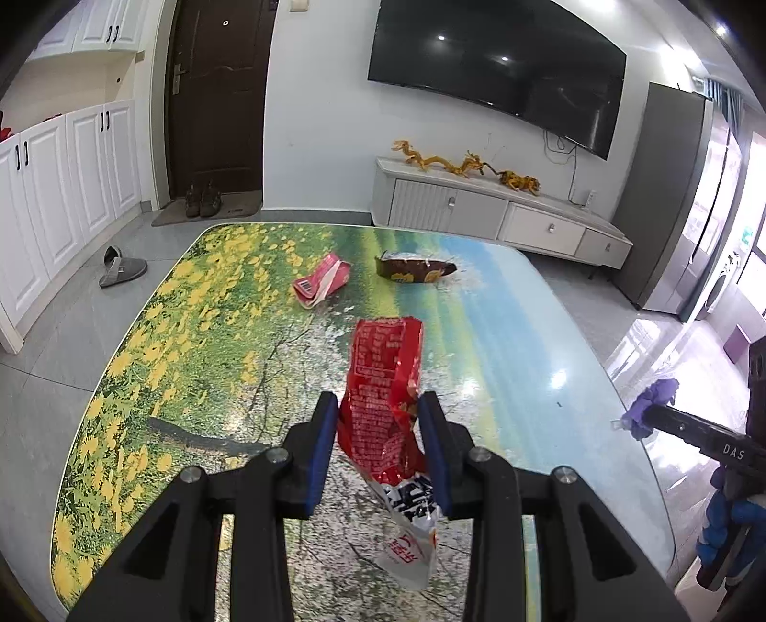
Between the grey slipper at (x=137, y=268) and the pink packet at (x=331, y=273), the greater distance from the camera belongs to the grey slipper.
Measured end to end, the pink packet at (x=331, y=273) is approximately 7.0 cm.
